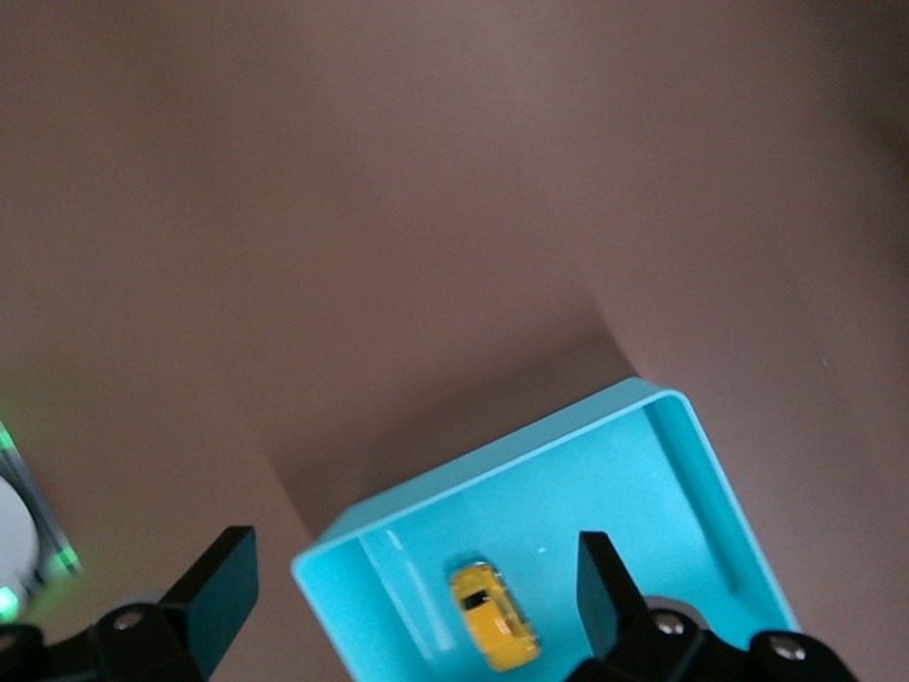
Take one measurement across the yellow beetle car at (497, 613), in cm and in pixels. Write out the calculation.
Actual span ≈ 4.6 cm
Edge pixels: (469, 631), (514, 603)
Span in pixels = sqrt((514 - 469)^2 + (631 - 603)^2) = 53 px
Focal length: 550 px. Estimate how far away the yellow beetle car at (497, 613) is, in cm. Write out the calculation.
Depth = focal length * actual span / span in pixels = 550 * 4.6 / 53 = 47.7 cm
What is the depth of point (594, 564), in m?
0.127
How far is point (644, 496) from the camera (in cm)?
49.0
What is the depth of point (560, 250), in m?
0.467
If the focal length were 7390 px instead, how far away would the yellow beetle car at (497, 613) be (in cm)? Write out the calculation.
Depth = focal length * actual span / span in pixels = 7390 * 4.6 / 53 = 641.4 cm
